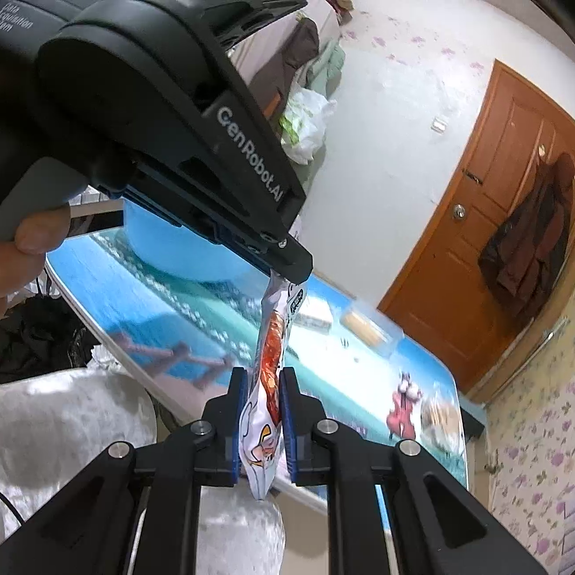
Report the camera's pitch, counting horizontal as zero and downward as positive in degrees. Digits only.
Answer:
26
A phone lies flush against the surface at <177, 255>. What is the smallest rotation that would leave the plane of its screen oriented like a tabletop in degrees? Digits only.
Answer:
70
